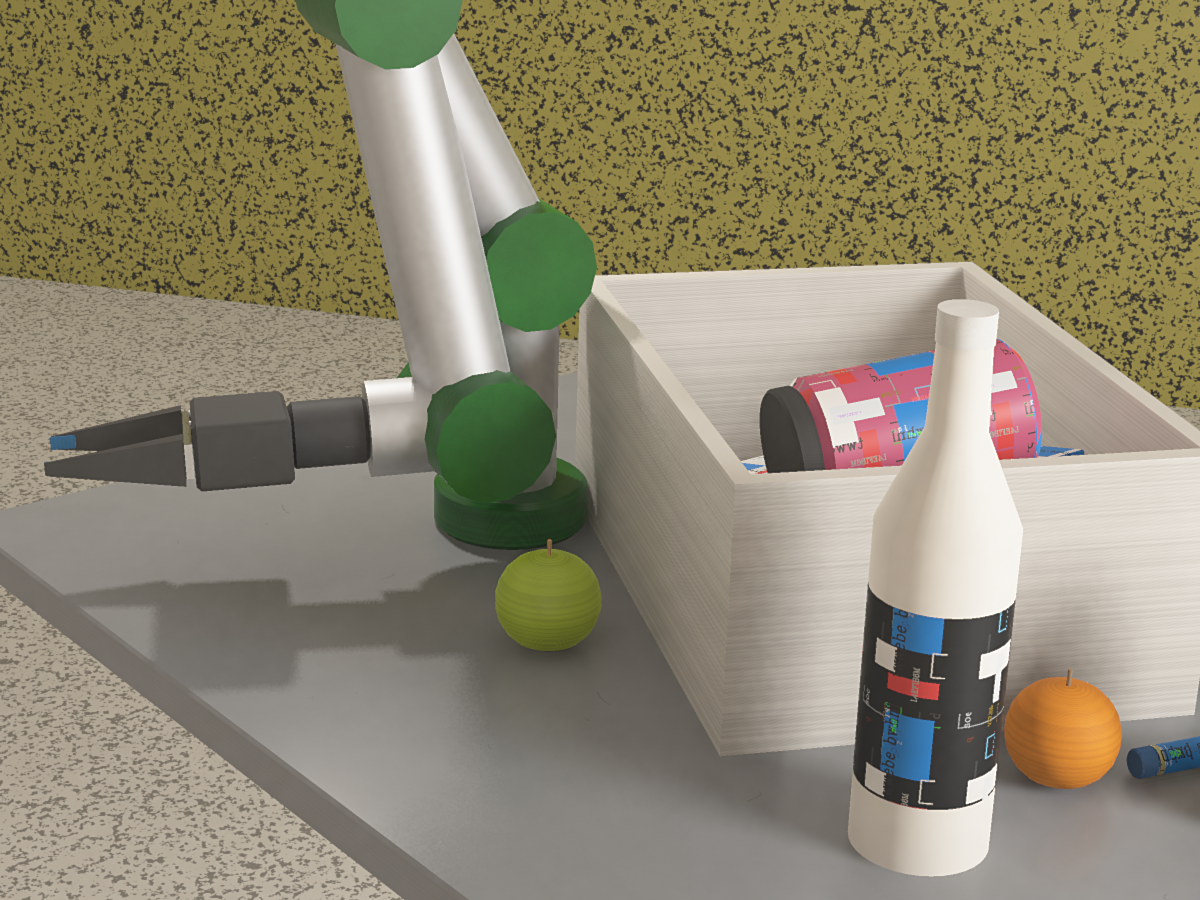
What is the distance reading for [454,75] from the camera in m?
1.399

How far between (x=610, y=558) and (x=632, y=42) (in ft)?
8.363

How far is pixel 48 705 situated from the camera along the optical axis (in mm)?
2728

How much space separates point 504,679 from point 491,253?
11.42 inches

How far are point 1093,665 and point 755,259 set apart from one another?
275.8 cm

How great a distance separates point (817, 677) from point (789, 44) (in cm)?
274.6

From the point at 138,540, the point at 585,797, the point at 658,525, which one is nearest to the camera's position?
the point at 585,797

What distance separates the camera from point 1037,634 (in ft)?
4.174

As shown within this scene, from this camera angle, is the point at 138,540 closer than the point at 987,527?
No

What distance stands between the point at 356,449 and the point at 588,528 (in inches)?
8.37

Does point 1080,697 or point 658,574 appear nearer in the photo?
point 1080,697

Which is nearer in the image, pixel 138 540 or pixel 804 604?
pixel 804 604

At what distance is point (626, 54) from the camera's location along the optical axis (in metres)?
3.934

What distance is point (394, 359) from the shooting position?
4.014 metres

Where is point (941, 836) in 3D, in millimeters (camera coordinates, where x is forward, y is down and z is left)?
(1132, 202, -179)

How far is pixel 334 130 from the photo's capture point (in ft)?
13.557

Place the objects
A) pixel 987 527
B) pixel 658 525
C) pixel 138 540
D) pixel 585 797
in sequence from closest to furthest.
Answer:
pixel 987 527 → pixel 585 797 → pixel 658 525 → pixel 138 540

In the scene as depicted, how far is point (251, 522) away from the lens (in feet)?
5.088

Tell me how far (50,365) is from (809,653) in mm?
2920

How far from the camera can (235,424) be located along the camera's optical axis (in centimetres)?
137.5

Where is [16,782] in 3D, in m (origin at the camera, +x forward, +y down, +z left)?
(2.550, 0.391, 0.687)

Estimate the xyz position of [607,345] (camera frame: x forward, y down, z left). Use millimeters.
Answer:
(1481, -71, -5)

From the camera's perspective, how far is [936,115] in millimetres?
3827
